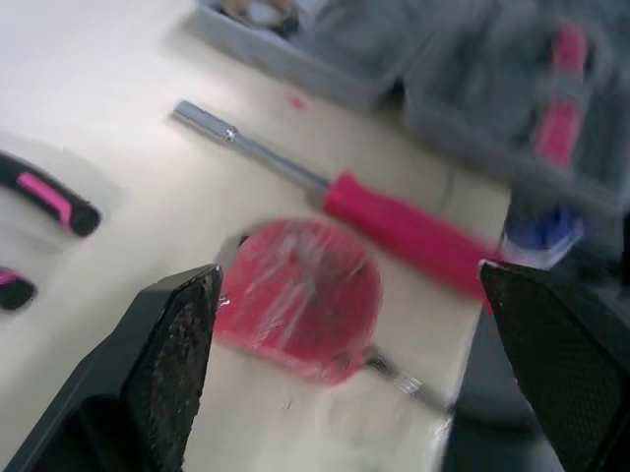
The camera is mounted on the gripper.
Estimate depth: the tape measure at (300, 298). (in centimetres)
Roughly 13.6 cm.
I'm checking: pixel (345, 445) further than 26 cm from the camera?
No.
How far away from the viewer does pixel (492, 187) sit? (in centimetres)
Roughly 19.1 cm.
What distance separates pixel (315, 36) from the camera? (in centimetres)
Roughly 21.7 cm.
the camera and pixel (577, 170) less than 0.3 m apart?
Yes.
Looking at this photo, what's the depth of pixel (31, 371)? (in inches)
Roughly 4.9 in.
